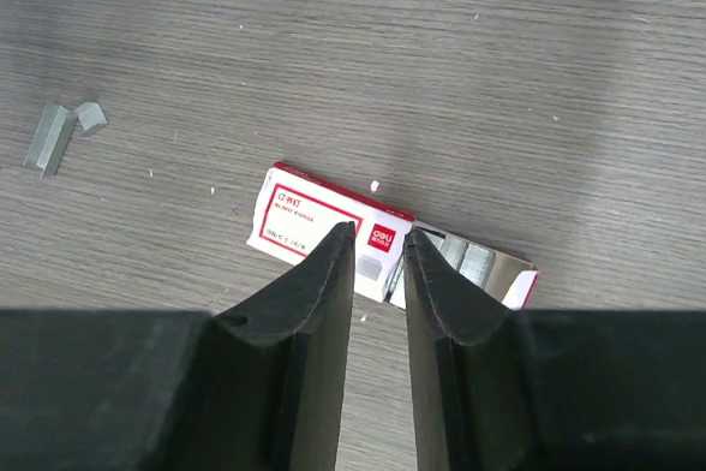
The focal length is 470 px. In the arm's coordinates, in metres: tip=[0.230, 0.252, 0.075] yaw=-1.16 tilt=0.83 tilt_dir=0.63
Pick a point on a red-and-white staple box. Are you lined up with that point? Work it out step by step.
Red-and-white staple box: pixel (300, 215)
Going straight down, the gripper lands at: (411, 213)
Gap right in the image ≈ -0.046 m
Gap up in the image ≈ -0.002 m
Image right, in the arm's axes = (cos(yaw), sin(yaw)) = (cos(-1.16), sin(-1.16)) = (0.399, -0.917)
Image up, in the arm's axes = (-sin(yaw), cos(yaw)) = (0.917, 0.399)
Move = gap right * image right + gap up * image up = -0.046 * (0.399, -0.917) + (-0.002) * (0.917, 0.399) = (-0.020, 0.041) m
New position = tip + move = (0.230, 0.252) + (-0.020, 0.041) = (0.210, 0.293) m
Length of the move = sqrt((-0.020)^2 + 0.041^2) = 0.046 m
Lined up (within 0.02 m)? 0.046 >= 0.02, so no
